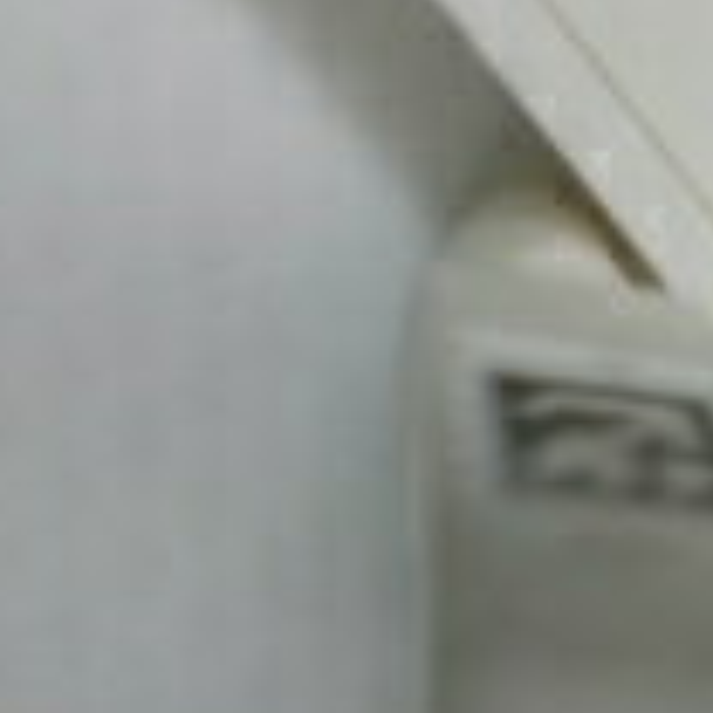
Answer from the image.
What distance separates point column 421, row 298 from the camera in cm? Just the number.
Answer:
14.7
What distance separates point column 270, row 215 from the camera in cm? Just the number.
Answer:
14.7
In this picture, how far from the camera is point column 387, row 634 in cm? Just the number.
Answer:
15.5
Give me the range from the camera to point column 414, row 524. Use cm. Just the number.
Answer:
15.3
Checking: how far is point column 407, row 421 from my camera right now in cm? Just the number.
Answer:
14.9
